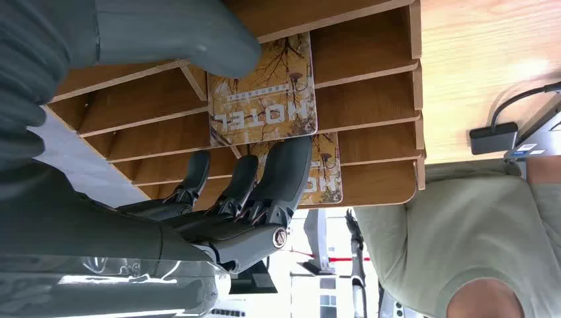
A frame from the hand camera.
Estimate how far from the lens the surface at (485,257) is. 51.9 cm
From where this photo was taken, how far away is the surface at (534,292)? 49.6 cm
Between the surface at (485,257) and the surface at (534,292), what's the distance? 9.0 cm
